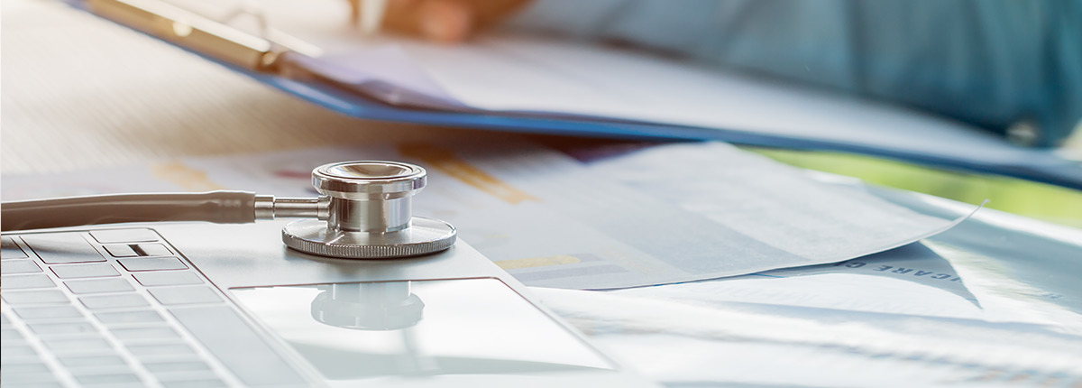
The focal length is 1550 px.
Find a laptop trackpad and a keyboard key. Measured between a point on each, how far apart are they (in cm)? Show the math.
Laptop trackpad: at (418, 327), depth ~ 36.1 cm
Keyboard key: at (61, 247), depth ~ 40.7 cm
Difference in the image plane ~ 9.9 cm
Depth difference = 40.7 - 36.1 = 4.6 cm
Distance = sqrt(difference in the image plane**2 + depth difference**2) = sqrt(9.9**2 + 4.6**2) = 10.9 cm
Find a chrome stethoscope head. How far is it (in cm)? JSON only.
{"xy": [368, 215], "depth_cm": 41.0}
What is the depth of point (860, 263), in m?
0.448
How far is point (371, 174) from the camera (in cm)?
41.5
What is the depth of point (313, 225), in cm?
42.3
